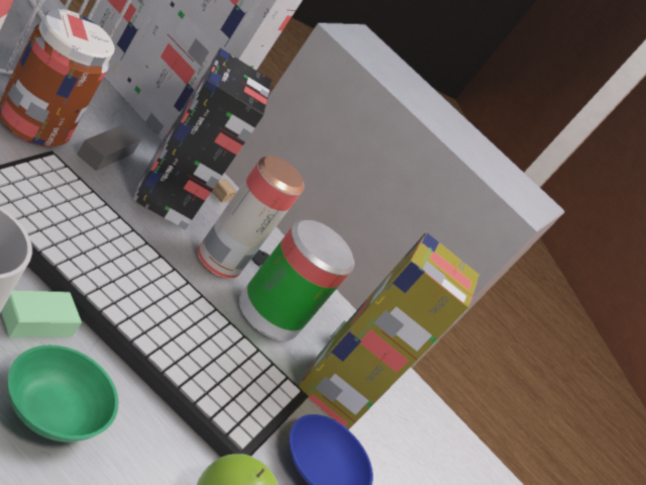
Measured in 3D, the distance from the spot at pixel x=505, y=429 to the box at x=390, y=330 is 175.9 cm.
Measured in 3D, the distance from the bowl at x=62, y=393 to the jar at x=56, y=78 is 32.5 cm.
Measured in 3D, the distance from the spot at pixel x=302, y=70 to the can at x=250, y=216 is 125.9 cm.
